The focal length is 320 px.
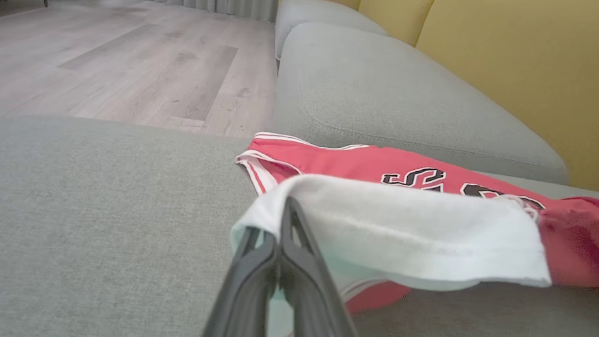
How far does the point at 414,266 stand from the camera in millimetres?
114

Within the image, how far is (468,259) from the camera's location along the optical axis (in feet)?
0.39

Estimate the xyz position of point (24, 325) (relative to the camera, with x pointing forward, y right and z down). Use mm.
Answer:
(146, -141, 81)

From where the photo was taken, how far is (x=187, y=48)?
6.380ft

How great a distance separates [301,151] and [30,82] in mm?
1358

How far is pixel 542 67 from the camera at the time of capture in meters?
0.82

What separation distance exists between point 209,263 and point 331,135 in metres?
0.40

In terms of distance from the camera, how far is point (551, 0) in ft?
2.78

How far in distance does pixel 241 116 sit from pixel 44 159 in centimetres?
103.7

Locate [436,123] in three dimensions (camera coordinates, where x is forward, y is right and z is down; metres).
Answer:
(0.613, 0.255, -0.084)

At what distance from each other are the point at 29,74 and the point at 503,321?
1.66 metres

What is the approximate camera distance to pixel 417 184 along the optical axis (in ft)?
1.07

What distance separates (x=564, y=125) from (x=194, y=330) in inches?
34.68

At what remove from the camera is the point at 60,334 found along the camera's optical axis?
0.478ft

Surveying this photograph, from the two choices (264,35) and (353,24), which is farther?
(264,35)

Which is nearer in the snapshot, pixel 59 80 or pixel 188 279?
pixel 188 279

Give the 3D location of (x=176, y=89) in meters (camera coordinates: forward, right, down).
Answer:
(1.377, -0.539, -0.348)

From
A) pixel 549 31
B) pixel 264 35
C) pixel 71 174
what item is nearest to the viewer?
pixel 71 174

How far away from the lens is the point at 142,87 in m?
1.33

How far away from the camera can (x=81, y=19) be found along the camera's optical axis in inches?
80.94

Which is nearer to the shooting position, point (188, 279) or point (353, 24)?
point (188, 279)

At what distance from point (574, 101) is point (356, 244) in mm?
861

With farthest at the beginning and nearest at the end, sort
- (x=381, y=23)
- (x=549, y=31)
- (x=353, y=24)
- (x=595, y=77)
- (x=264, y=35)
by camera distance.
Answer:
(x=264, y=35) → (x=381, y=23) → (x=353, y=24) → (x=549, y=31) → (x=595, y=77)
